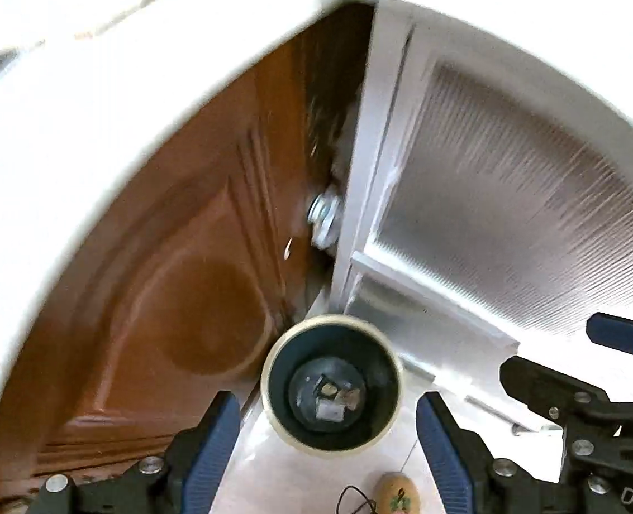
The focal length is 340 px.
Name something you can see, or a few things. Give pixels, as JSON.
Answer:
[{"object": "brown wooden cabinet door", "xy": [169, 291]}, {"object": "round waste bin", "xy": [332, 382]}]

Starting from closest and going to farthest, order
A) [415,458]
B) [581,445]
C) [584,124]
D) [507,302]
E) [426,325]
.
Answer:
[581,445]
[584,124]
[507,302]
[426,325]
[415,458]

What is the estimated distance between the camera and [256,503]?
611mm

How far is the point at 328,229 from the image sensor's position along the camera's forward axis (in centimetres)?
40.7

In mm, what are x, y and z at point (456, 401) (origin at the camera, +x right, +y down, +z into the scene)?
(294, 294, 632)

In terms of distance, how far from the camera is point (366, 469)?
0.664 meters

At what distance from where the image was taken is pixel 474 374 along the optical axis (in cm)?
46.6

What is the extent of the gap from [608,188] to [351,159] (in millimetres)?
197

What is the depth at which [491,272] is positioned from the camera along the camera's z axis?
29.3 cm

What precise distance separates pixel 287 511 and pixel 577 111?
2.688 feet

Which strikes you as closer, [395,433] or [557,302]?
[557,302]

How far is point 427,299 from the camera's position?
382 mm

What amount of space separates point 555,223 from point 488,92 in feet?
0.351

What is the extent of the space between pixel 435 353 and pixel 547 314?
23.9 centimetres

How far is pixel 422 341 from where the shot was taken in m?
0.482

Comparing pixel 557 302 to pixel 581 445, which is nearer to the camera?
pixel 581 445

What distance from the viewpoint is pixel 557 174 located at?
167 millimetres

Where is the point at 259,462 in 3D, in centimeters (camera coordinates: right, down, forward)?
(-13.0, 44.8, 65.6)
